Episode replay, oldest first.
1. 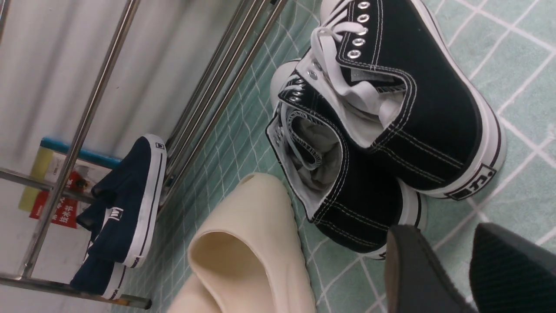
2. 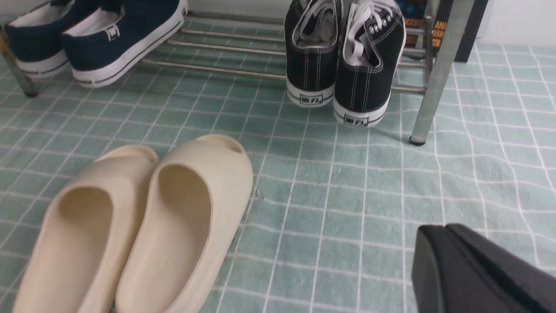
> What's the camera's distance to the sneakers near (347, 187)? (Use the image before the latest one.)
25.4 centimetres
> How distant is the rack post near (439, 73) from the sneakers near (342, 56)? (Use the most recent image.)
11.9 centimetres
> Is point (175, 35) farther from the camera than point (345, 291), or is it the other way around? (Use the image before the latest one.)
Point (175, 35)
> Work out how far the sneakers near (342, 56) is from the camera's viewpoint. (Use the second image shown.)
47.3 centimetres
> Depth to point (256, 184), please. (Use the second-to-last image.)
44.9 centimetres
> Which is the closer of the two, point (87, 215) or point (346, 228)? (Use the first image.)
Point (346, 228)
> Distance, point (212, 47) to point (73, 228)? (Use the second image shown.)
40.1 centimetres
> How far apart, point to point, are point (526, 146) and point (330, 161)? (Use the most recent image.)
27.5 centimetres
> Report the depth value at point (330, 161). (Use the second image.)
55.2 centimetres
